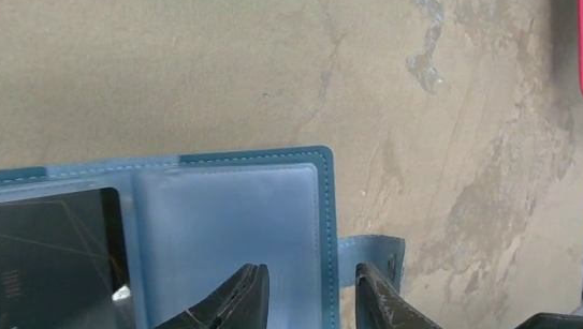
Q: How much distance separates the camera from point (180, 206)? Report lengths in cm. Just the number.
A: 16.3
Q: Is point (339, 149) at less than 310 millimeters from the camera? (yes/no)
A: Yes
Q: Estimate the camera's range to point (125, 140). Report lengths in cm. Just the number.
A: 16.6
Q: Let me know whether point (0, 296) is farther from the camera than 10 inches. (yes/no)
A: No
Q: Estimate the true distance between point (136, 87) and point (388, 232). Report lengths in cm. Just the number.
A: 16.1
